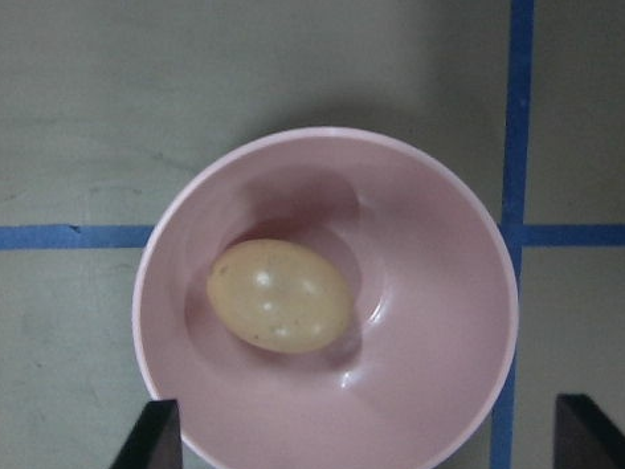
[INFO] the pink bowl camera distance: 250 mm
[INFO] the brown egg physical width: 58 mm
